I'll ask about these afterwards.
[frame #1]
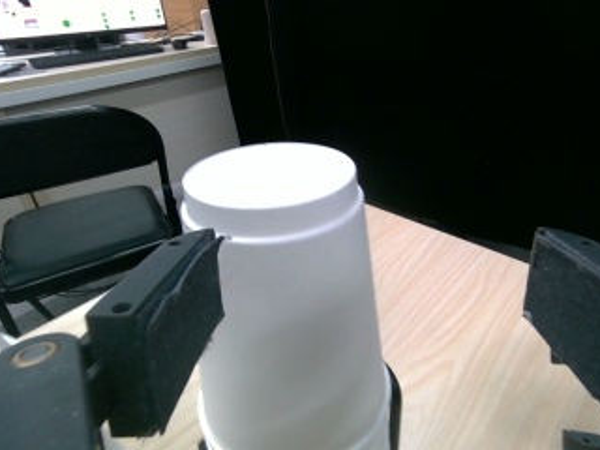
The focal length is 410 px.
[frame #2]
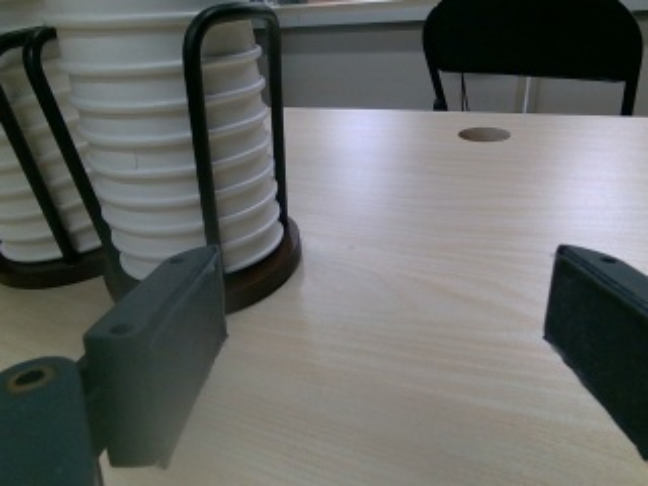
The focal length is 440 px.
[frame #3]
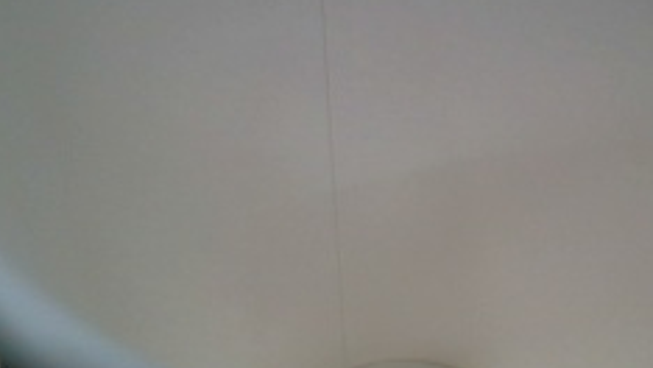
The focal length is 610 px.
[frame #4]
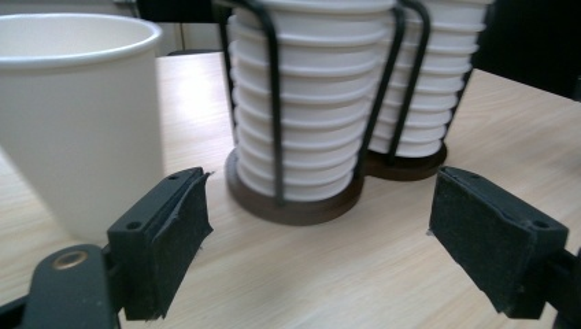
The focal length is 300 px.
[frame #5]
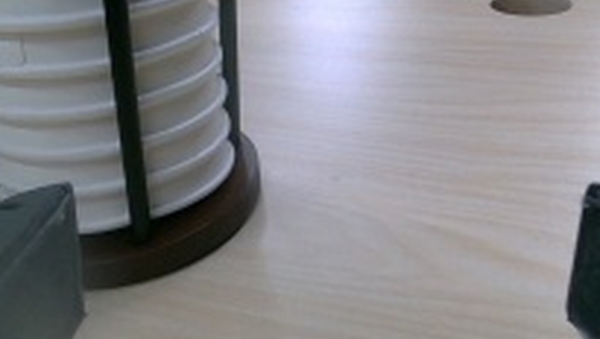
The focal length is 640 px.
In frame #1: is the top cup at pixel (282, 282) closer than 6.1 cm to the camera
No
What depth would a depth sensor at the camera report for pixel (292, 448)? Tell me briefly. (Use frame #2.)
About 15.0 cm from the camera.
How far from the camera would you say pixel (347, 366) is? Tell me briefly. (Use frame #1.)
Maybe 15.1 cm.
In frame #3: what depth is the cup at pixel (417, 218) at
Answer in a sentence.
The depth is 11.0 cm.
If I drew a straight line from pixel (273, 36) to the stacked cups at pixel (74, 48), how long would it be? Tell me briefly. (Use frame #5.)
Around 24.0 cm.
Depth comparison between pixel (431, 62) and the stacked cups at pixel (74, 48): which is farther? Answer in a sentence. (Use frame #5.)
Pixel (431, 62) is more distant.
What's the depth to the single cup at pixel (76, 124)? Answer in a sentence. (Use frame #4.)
Its depth is about 13.0 cm.
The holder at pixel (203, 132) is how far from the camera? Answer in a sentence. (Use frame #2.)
I'd estimate 18.0 cm.
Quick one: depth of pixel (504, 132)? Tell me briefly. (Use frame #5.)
27.5 cm.
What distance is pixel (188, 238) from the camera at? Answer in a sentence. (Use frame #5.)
I'd say 20.9 cm.
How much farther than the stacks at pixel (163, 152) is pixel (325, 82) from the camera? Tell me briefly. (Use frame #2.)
Roughly 148.7 cm farther from the camera.
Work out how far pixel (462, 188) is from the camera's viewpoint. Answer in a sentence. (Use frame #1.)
The depth is 112.2 cm.
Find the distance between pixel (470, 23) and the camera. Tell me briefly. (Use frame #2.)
Depth: 88.6 cm.
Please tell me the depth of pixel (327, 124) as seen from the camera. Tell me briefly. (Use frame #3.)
Close to 10.2 cm.
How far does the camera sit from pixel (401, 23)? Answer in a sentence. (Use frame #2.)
I'd estimate 145.0 cm.
